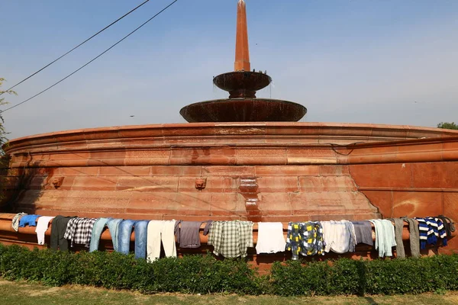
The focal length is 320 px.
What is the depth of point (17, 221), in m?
5.941
